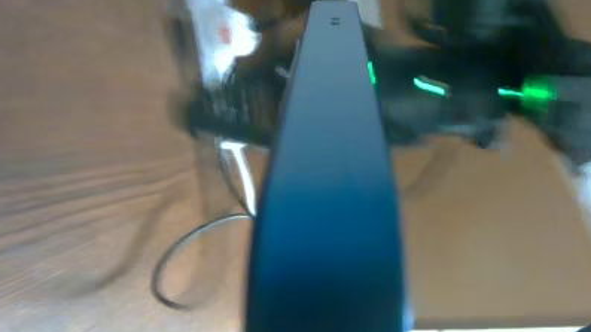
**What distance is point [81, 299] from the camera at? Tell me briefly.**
Along the camera's viewing axis, point [81, 299] is 32.7 centimeters out.

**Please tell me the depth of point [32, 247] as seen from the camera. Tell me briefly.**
Point [32, 247] has a depth from the camera of 29.7 centimeters.

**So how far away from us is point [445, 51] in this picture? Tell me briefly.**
From the lens, point [445, 51] is about 29.2 centimeters away.

